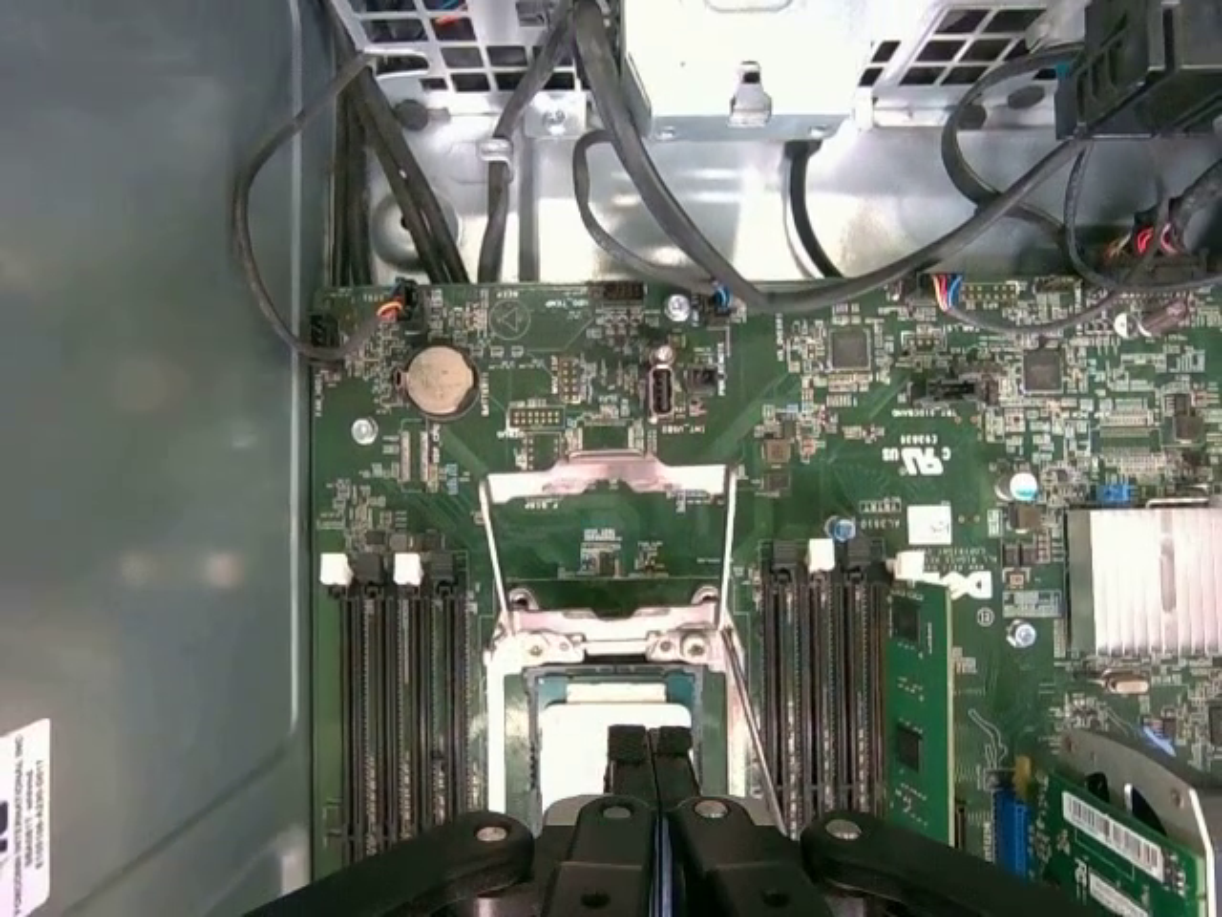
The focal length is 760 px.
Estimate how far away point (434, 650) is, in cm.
22.3
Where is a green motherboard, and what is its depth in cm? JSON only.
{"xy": [860, 409], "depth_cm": 22.7}
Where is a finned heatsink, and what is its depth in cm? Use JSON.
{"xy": [1144, 583], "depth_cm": 21.4}
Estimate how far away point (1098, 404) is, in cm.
22.6
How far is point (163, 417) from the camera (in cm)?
15.6
